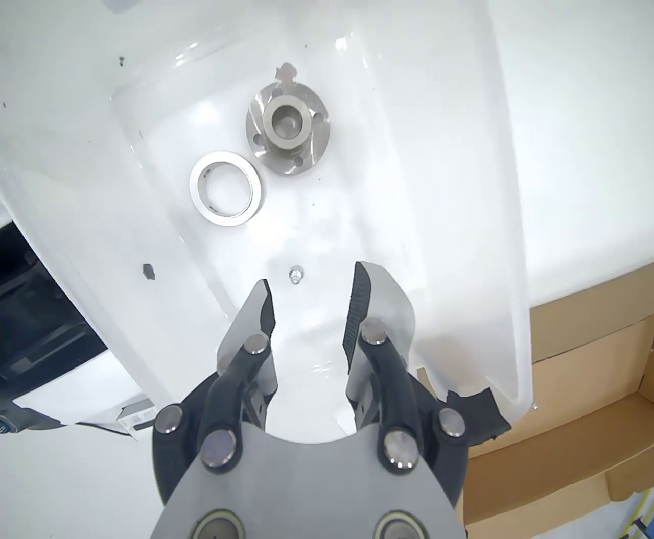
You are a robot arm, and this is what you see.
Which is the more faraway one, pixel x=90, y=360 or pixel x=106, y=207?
pixel x=90, y=360

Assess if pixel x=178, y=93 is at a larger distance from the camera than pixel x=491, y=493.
no

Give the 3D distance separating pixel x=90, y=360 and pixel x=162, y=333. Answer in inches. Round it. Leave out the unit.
17

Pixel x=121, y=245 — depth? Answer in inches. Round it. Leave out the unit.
8

